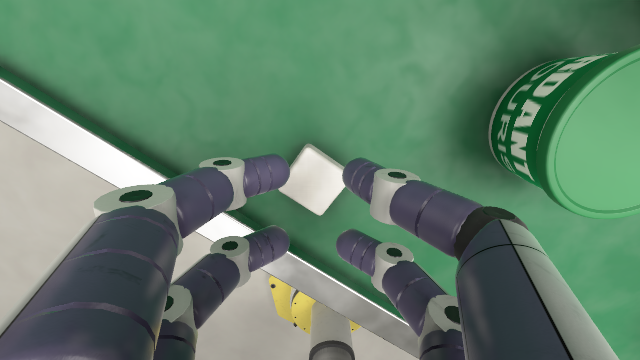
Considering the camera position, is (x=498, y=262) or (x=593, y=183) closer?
(x=498, y=262)

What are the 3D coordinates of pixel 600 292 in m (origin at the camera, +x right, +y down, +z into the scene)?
(0.328, 0.131, 0.309)

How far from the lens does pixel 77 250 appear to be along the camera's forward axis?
76mm

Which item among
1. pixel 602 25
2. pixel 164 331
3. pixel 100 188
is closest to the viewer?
pixel 164 331

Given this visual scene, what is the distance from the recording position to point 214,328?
145.5cm

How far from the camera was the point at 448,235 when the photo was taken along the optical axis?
117 mm

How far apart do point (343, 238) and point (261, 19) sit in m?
0.182

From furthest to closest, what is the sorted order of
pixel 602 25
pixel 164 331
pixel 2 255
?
1. pixel 2 255
2. pixel 602 25
3. pixel 164 331

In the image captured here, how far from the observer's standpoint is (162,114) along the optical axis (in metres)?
0.232

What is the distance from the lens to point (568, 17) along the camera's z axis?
207 millimetres

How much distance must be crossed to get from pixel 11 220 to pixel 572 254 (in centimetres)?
191.6

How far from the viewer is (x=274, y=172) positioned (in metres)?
0.172

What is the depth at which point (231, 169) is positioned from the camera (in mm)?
149

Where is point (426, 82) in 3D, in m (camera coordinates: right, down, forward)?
(0.090, -0.083, 0.224)

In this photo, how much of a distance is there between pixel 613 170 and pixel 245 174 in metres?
0.240

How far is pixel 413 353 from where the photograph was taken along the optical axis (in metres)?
0.319

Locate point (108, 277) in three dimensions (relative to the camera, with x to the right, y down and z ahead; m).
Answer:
(-0.053, 0.025, 0.066)

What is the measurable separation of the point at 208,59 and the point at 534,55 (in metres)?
0.267

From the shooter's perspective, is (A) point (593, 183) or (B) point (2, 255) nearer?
(A) point (593, 183)

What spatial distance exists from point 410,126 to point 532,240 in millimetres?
160

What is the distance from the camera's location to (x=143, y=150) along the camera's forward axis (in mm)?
244

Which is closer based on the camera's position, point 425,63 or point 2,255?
point 425,63

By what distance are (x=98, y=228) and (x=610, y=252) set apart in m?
0.443
